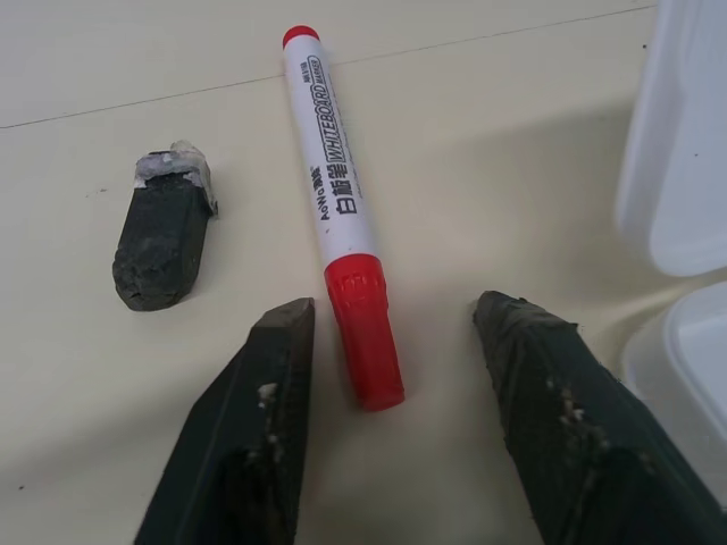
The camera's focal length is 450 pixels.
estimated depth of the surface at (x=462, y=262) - 4.4in
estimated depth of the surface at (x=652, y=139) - 2.8in
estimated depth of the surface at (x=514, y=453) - 3.3in
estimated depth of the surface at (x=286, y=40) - 5.8in
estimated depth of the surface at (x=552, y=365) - 2.7in
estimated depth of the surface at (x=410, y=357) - 3.9in
